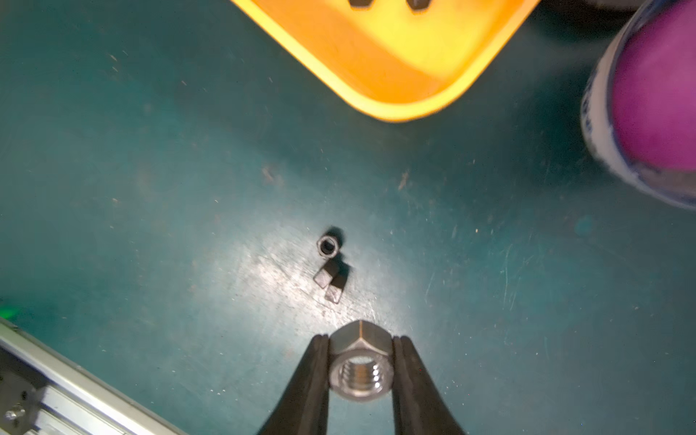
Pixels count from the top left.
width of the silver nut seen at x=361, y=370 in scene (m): 0.021
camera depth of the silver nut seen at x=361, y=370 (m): 0.091
